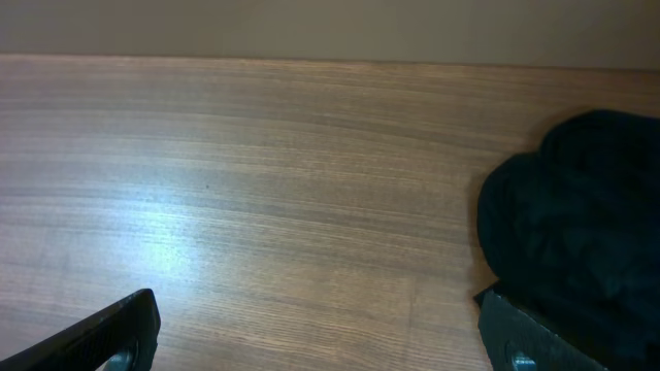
Q: Give the depth of pixel (497,27) relative to the camera. Give it in cm. No need to be exact.
A: 38
Q: Tell me the distance from the viewpoint to pixel (576,309). Give it in cm. No need to be exact.
A: 28
Q: Quick one: depth of pixel (487,157) in cm? No need to be exact.
A: 41
Q: How far does the camera sit from pixel (135,27) in cm? No need to be exact.
A: 46
